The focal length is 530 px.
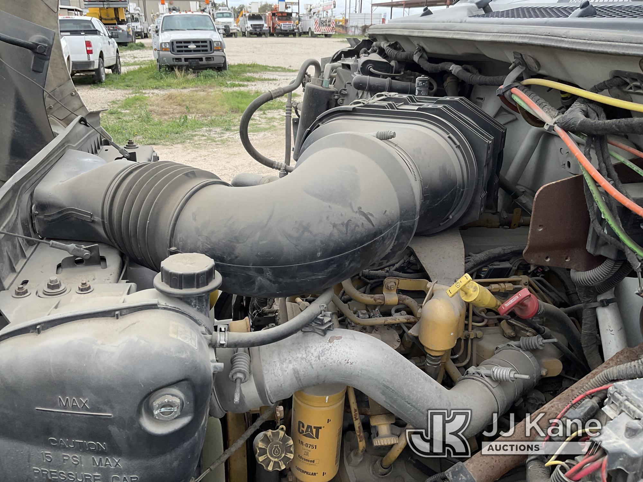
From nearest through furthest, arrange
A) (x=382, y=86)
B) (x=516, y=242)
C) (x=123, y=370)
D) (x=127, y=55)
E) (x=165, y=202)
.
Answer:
1. (x=123, y=370)
2. (x=165, y=202)
3. (x=516, y=242)
4. (x=382, y=86)
5. (x=127, y=55)

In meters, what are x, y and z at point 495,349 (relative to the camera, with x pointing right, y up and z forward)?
(0.65, -0.41, 1.98)

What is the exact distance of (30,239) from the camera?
1.70 m

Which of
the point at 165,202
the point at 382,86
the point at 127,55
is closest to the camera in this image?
the point at 165,202

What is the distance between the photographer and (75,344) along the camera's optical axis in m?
1.21

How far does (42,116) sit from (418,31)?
1.77 meters

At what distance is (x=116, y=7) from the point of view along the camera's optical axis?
1043 inches

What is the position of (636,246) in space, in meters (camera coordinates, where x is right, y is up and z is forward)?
(0.87, -0.02, 1.47)

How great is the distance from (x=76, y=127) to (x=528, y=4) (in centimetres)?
227

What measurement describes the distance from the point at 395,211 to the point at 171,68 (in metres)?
15.2

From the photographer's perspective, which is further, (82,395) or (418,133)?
(418,133)

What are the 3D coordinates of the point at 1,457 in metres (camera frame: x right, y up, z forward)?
(-0.78, -0.53, 1.30)

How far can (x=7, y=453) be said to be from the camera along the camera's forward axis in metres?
1.30

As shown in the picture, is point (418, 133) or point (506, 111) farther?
point (506, 111)

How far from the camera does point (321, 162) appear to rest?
1.71m

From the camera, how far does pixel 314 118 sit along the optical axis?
3.28m

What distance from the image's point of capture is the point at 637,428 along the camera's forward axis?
111 centimetres

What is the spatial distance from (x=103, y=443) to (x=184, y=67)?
15.2 meters

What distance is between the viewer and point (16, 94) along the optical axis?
213 cm

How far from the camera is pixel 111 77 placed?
1454 cm

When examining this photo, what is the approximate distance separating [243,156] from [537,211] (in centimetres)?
647

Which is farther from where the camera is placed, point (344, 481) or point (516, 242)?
point (516, 242)

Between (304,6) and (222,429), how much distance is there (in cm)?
4058
